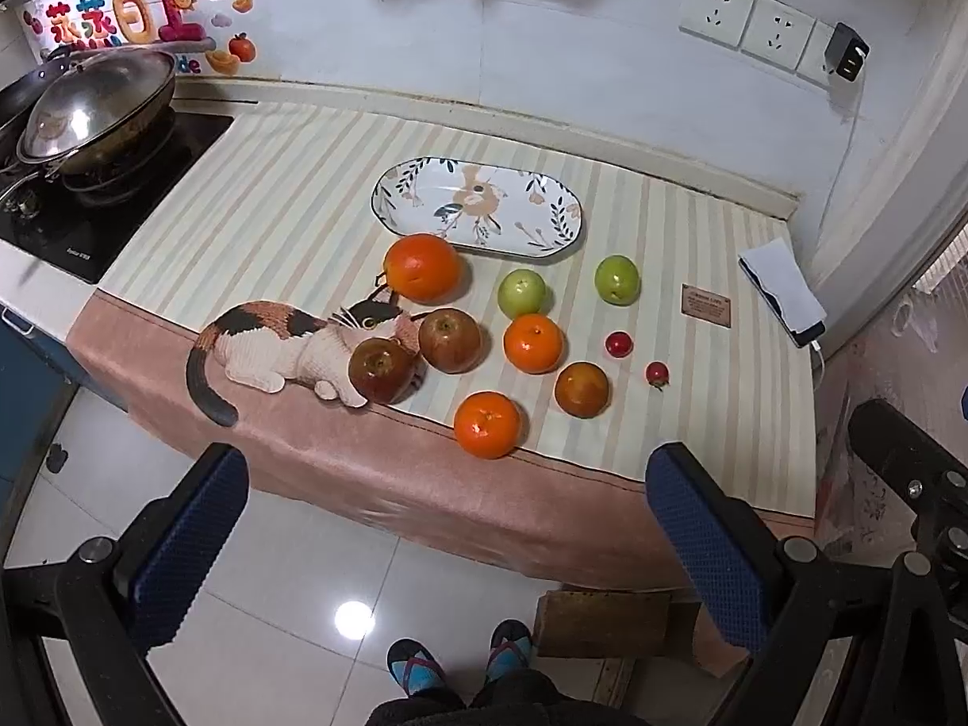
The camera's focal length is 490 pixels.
(1) When swapping the small card near (712, 307) and the printed calico cat, which object travels toward the right of the frame: the printed calico cat or the small card near (712, 307)?
[a] the printed calico cat [b] the small card
Solution: a
(2) Seen from the reverse side of a transparent slide of this photo, which side of the printed calico cat is the small card near (712, 307) on: right or left?
[a] left [b] right
Solution: a
